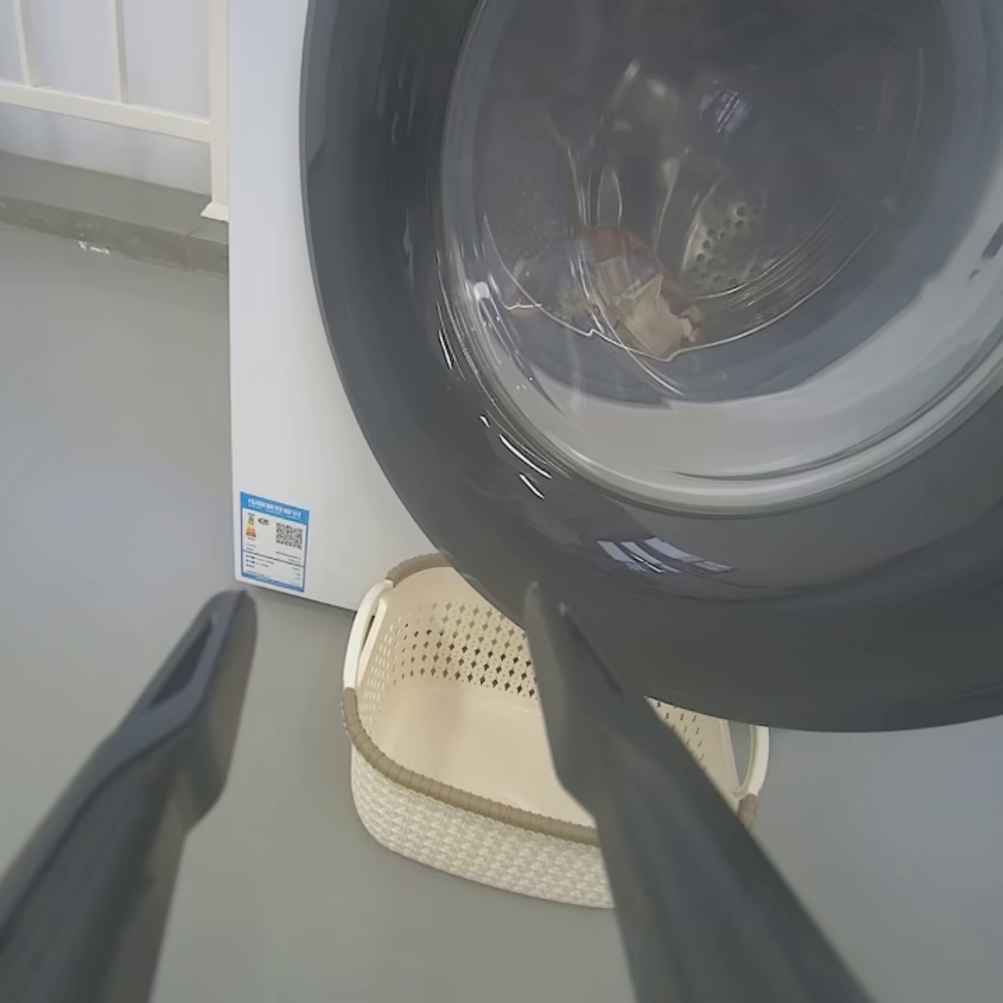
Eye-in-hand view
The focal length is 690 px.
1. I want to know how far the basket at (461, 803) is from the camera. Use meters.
Roughly 0.392 meters.
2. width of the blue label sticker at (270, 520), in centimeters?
6.5 centimeters
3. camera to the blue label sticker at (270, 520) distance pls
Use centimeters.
Roughly 60.1 centimeters.
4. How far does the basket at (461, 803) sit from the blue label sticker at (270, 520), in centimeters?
Looks like 29.9 centimeters.
